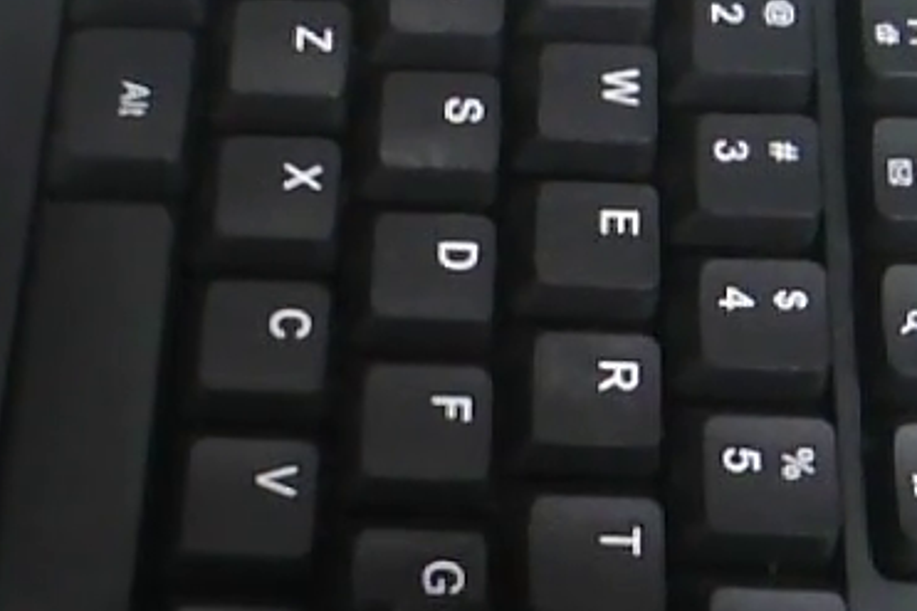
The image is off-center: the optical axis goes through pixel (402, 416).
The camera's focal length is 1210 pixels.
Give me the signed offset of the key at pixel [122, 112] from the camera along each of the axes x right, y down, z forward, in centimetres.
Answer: (-3.4, -3.7, 14.9)
